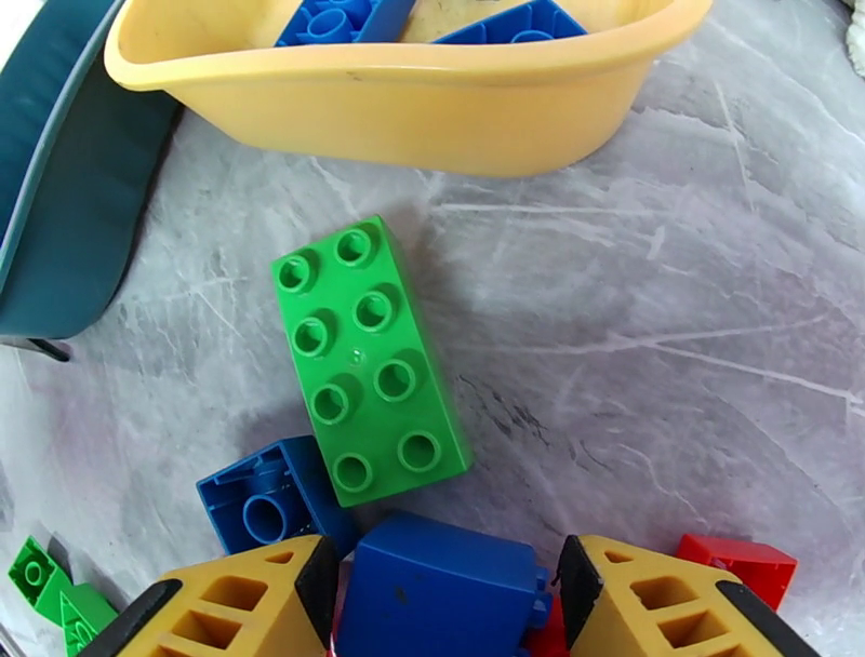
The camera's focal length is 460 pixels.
If the blue brick @ (x=533, y=22) rolls and bumps the long green lego @ (x=385, y=423), does the long green lego @ (x=385, y=423) get pushed right or left as the camera sees it?

left

Copying the photo's arrangement of the blue brick @ (x=533, y=22) and the long green lego @ (x=385, y=423) onto a shelf, which side would the blue brick @ (x=533, y=22) occupy, left or right?

right

